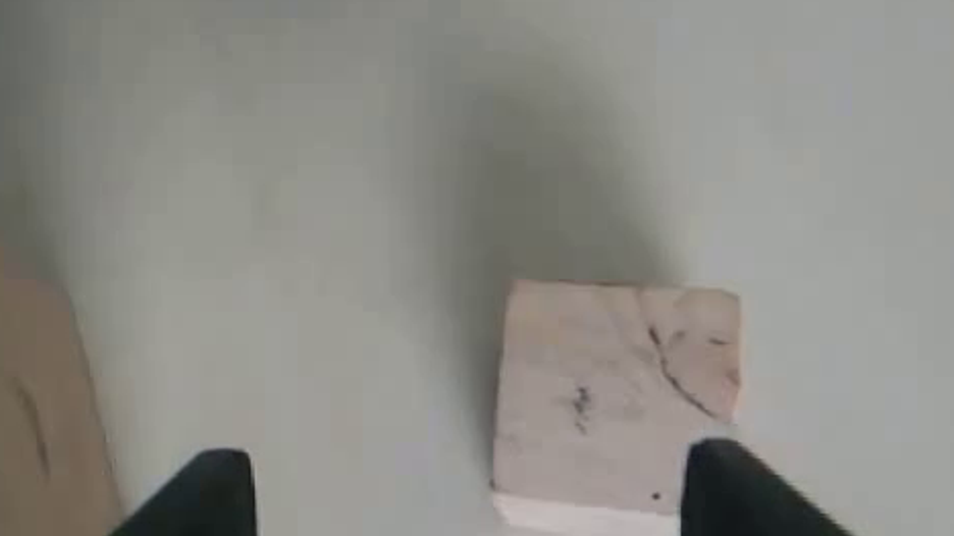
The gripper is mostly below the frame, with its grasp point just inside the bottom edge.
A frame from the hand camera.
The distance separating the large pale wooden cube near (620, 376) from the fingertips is 61 mm.
